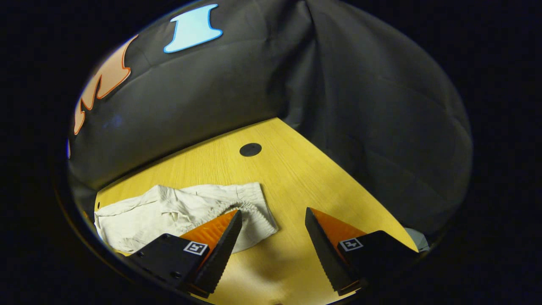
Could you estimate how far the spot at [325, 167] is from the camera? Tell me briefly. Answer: Maybe 24.9 centimetres.
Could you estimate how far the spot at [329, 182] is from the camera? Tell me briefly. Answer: Maybe 21.7 centimetres.
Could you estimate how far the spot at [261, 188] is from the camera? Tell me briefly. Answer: Maybe 22.4 centimetres.
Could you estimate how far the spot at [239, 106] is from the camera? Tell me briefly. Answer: Maybe 35.9 centimetres.
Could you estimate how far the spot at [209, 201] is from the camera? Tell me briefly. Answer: Maybe 19.6 centimetres.
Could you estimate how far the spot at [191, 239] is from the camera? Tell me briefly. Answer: Maybe 7.3 centimetres.
